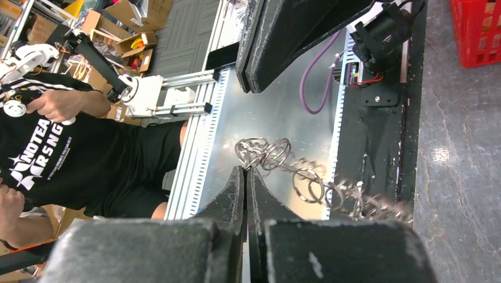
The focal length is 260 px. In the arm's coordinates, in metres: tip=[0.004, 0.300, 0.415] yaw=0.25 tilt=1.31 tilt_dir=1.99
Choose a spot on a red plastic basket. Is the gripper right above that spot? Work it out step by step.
Red plastic basket: at (475, 13)
Spot straight below the gripper: (362, 218)
Gap right in the image ~ 0.195 m
Gap up in the image ~ 0.223 m
Image right, in the arm's axes = (cos(yaw), sin(yaw)) = (cos(0.25), sin(0.25)) = (0.969, 0.247)
Image up, in the arm's axes = (-sin(yaw), cos(yaw)) = (-0.247, 0.969)
Move = gap right * image right + gap up * image up = 0.195 * (0.969, 0.247) + 0.223 * (-0.247, 0.969) = (0.134, 0.264) m
New position = tip + move = (0.004, 0.300) + (0.134, 0.264) = (0.138, 0.564) m
Distance to move = sqrt(0.134**2 + 0.264**2) = 0.296 m
Lined up (within 0.02 m)? 0.296 >= 0.02, so no
